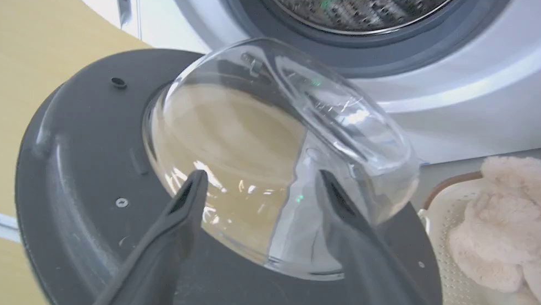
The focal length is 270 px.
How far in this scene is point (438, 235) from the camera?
1.566ft

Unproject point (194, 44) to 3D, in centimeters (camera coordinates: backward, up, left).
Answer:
(-49.2, 19.7, 14.0)

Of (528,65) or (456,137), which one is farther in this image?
(456,137)

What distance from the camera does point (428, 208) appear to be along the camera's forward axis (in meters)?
0.499

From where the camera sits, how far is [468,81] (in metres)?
0.398

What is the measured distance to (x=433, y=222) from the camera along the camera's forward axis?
19.18 inches

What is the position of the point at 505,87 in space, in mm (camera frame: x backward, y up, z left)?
(-379, 89, -322)

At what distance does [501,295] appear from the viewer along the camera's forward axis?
0.419m

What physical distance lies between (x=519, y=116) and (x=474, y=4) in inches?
8.93

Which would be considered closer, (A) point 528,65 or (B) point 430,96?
(A) point 528,65

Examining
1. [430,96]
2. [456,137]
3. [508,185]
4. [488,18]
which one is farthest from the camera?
[456,137]

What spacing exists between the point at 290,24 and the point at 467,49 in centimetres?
26.1

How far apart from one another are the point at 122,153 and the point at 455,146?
608 mm

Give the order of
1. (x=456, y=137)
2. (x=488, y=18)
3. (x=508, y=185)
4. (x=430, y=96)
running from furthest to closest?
(x=456, y=137)
(x=430, y=96)
(x=508, y=185)
(x=488, y=18)

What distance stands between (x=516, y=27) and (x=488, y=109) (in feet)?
0.512

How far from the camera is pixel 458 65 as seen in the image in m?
0.382

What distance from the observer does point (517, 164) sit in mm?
351

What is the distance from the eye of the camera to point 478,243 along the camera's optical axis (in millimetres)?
414

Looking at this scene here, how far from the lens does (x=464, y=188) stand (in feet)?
1.456

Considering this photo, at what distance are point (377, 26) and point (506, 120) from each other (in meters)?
0.256

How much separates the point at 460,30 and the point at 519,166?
189 millimetres

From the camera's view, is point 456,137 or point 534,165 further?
point 456,137

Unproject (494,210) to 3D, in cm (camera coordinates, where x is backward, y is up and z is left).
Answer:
(-38.3, -8.1, -31.4)
